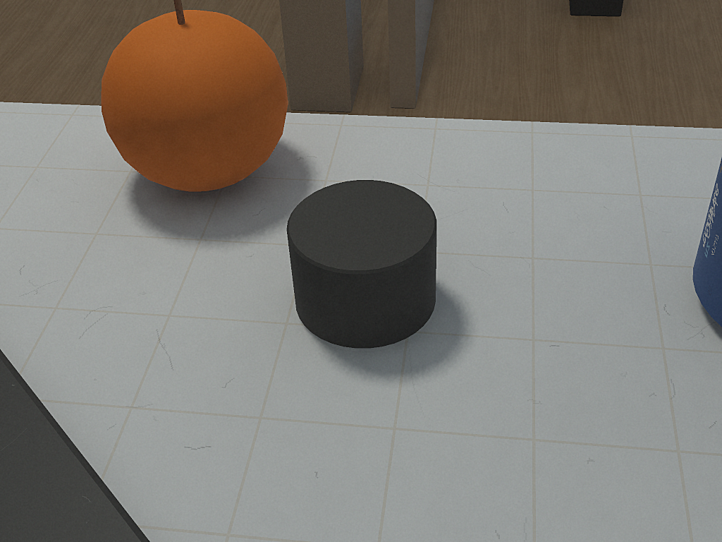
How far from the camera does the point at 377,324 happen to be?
277 mm

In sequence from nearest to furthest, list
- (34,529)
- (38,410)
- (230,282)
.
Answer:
(34,529), (38,410), (230,282)

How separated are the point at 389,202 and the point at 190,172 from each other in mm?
77

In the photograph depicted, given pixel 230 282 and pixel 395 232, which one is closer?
pixel 395 232

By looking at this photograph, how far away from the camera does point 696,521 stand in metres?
0.234

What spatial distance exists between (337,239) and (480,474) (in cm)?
7.9

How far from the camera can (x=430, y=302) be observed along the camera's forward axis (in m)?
0.288

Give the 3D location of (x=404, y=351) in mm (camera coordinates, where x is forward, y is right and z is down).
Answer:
(283, 13, 25)

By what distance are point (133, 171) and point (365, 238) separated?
0.421 feet

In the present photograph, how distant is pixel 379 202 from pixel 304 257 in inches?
1.31

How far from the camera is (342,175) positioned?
353mm

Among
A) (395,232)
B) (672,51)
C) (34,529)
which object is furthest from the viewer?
(672,51)

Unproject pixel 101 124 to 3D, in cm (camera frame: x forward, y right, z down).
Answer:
(38.7, -10.8, -6.1)

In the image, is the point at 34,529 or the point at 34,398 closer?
the point at 34,529

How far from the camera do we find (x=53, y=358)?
0.940 feet

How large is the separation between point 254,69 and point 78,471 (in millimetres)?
148

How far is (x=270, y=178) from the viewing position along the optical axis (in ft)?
1.160

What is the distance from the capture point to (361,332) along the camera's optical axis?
27.9cm

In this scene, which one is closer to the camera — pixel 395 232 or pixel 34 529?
pixel 34 529

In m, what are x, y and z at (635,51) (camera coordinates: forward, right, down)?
(1.988, 0.587, -0.468)

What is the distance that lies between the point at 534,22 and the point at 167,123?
1.928 metres

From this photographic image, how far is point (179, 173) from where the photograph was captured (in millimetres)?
321

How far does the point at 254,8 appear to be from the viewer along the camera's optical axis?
2.222 metres
